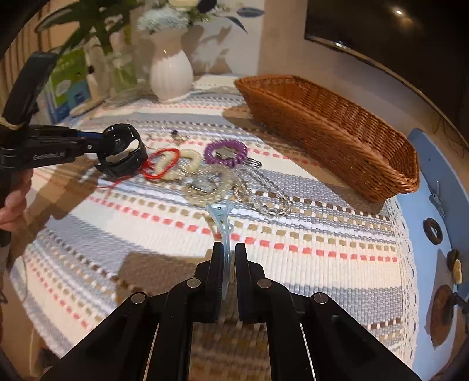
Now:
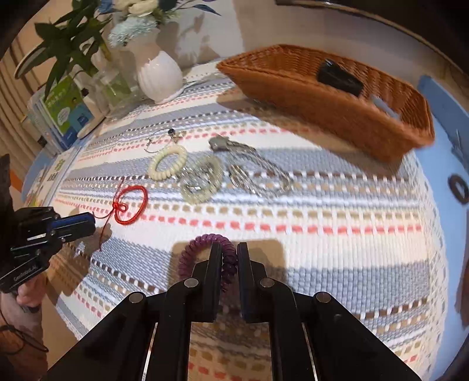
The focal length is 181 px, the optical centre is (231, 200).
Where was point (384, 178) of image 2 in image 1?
[369, 214]
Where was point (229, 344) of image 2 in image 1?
[223, 355]
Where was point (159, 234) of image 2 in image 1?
[152, 234]
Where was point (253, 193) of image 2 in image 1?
[254, 210]
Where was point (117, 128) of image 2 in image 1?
[115, 116]
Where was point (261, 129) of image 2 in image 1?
[264, 152]
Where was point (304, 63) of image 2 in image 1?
[311, 98]
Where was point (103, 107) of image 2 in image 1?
[104, 91]
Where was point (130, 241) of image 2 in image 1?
[116, 237]
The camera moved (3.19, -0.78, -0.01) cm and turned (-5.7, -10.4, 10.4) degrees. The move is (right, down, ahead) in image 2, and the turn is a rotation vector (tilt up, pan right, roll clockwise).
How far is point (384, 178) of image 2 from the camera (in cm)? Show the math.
Same point in image 1: (369, 214)
Lens distortion: too large to triangulate
Depth by eye ≈ 13.3 cm
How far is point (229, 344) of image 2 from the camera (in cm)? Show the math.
Same point in image 1: (223, 355)
Lens distortion: too large to triangulate
Depth by eye ≈ 9.9 cm
